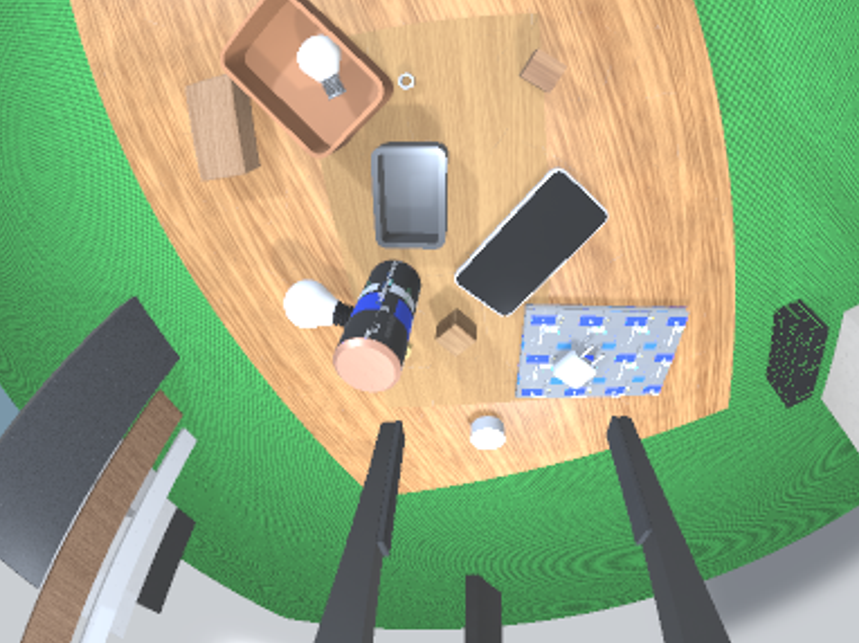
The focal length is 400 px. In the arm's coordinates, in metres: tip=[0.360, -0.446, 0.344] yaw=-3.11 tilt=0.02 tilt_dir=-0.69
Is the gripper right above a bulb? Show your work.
Bulb: at (322, 64)
Going straight down, the gripper lands at: (488, 182)
Error right in the picture ≈ -0.128 m
Error up in the picture ≈ 0.113 m
Picture right, in the arm's axes = (cos(yaw), sin(yaw)) = (cos(-3.11), sin(-3.11)) = (-1.000, -0.032)
Picture up, in the arm's axes = (-sin(yaw), cos(yaw)) = (0.032, -1.000)
Move = error right · picture right + error up · picture up = -0.128 · (-1.000, -0.032) + 0.113 · (0.032, -1.000) = (0.132, -0.109) m
Goal = tip + move = (0.360, -0.446) + (0.132, -0.109) = (0.492, -0.555) m
Length of the move = √(0.132² + (-0.109)²) = 0.171 m
Lined up (within 0.02 m)? 0.171 ≥ 0.02, so no
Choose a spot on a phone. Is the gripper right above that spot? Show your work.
Phone: at (531, 243)
Going straight down, the gripper lands at: (488, 182)
Error right in the picture ≈ 0.041 m
Error up in the picture ≈ -0.056 m
Picture right, in the arm's axes = (cos(yaw), sin(yaw)) = (cos(-3.11), sin(-3.11)) = (-1.000, -0.032)
Picture up, in the arm's axes = (-sin(yaw), cos(yaw)) = (0.032, -1.000)
Move = error right · picture right + error up · picture up = 0.041 · (-1.000, -0.032) + (-0.056) · (0.032, -1.000) = (-0.043, 0.055) m
Goal = tip + move = (0.360, -0.446) + (-0.043, 0.055) = (0.317, -0.391) m
Length of the move = √((-0.043)² + 0.055²) = 0.070 m
Lined up (within 0.02 m)? 0.070 ≥ 0.02, so no
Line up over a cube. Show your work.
Cube: at (543, 70)
Going straight down, the gripper lands at: (488, 182)
Error right in the picture ≈ 0.041 m
Error up in the picture ≈ 0.101 m
Picture right, in the arm's axes = (cos(yaw), sin(yaw)) = (cos(-3.11), sin(-3.11)) = (-1.000, -0.032)
Picture up, in the arm's axes = (-sin(yaw), cos(yaw)) = (0.032, -1.000)
Move = error right · picture right + error up · picture up = 0.041 · (-1.000, -0.032) + 0.101 · (0.032, -1.000) = (-0.038, -0.102) m
Goal = tip + move = (0.360, -0.446) + (-0.038, -0.102) = (0.322, -0.548) m
Length of the move = √((-0.038)² + (-0.102)²) = 0.109 m
Lined up before moving (within 0.02 m)? 0.109 ≥ 0.02, so no
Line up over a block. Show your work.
Block: at (455, 331)
Going straight down, the gripper lands at: (488, 182)
Error right in the picture ≈ -0.030 m
Error up in the picture ≈ -0.140 m
Picture right, in the arm's axes = (cos(yaw), sin(yaw)) = (cos(-3.11), sin(-3.11)) = (-1.000, -0.032)
Picture up, in the arm's axes = (-sin(yaw), cos(yaw)) = (0.032, -1.000)
Move = error right · picture right + error up · picture up = -0.030 · (-1.000, -0.032) + (-0.140) · (0.032, -1.000) = (0.026, 0.141) m
Goal = tip + move = (0.360, -0.446) + (0.026, 0.141) = (0.386, -0.305) m
Length of the move = √(0.026² + 0.141²) = 0.143 m
Lined up before moving (within 0.02 m)? 0.143 ≥ 0.02, so no
